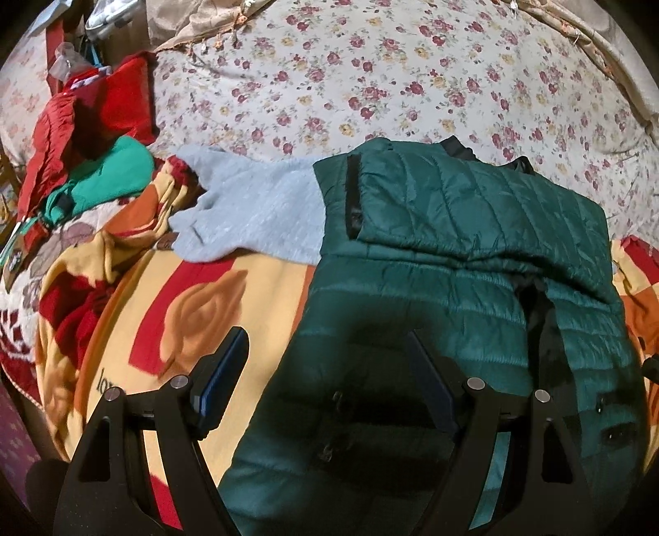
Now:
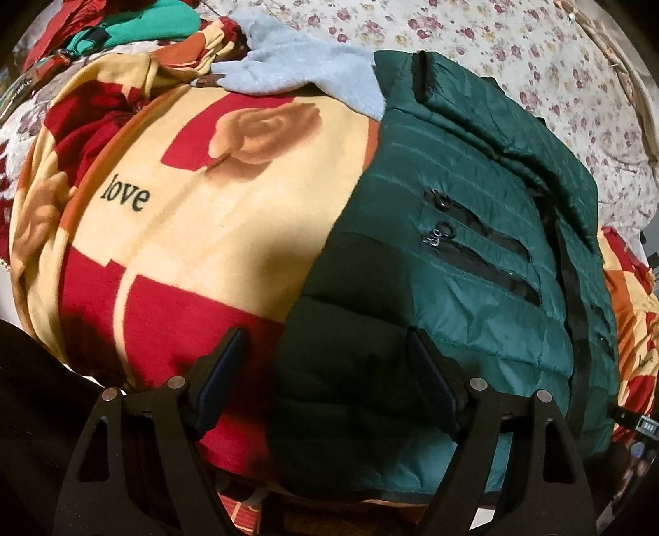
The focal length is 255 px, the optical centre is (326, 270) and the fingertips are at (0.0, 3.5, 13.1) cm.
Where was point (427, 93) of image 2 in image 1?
[357, 225]
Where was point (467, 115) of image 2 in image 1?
[408, 237]
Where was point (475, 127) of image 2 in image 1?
[421, 248]
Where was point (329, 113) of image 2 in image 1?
[254, 288]
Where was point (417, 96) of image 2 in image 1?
[348, 231]
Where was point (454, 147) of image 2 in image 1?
[393, 292]
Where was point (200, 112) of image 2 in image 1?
[155, 297]
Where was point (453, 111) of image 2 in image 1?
[389, 240]
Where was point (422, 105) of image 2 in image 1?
[355, 241]
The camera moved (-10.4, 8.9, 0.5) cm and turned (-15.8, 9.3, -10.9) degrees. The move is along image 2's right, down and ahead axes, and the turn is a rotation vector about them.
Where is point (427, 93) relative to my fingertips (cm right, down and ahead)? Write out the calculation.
Match in image 1: (357, 225)
Lens distortion: too large to triangulate
Estimated depth ≈ 20.9 cm
Right of the camera ≈ 10.9 cm
Down from the camera ≈ -18.9 cm
From the fingertips = (right, down, depth) - fingertips = (10.9, -18.9, 20.9) - (0.0, 3.5, 13.1) = (10.9, -22.4, 7.8) cm
Would the fingertips close on that exact spot? no
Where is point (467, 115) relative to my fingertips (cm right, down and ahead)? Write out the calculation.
Match in image 1: (408, 237)
Lens distortion: too large to triangulate
Estimated depth ≈ 20.7 cm
Right of the camera ≈ 15.3 cm
Down from the camera ≈ -16.8 cm
From the fingertips = (right, down, depth) - fingertips = (15.3, -16.8, 20.7) - (0.0, 3.5, 13.1) = (15.3, -20.3, 7.6) cm
Would the fingertips close on that exact spot? no
